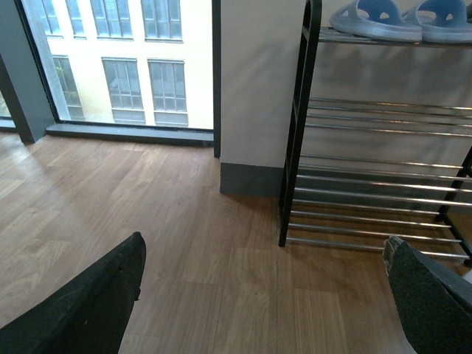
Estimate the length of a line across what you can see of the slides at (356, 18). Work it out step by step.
Actual size: about 12.9 cm
Edge pixels: (330, 17), (405, 21)
Apparent size = sqrt((405 - 330)^2 + (21 - 17)^2) = 75 px
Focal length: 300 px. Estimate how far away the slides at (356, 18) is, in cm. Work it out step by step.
Distance = focal length * actual size / apparent size = 300 * 12.9 / 75 = 51.6 cm
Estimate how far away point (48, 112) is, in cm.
133.0
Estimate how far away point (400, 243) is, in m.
0.089
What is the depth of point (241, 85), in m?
0.753
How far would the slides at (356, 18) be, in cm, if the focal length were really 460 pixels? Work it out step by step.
Distance = focal length * actual size / apparent size = 460 * 12.9 / 75 = 79.1 cm
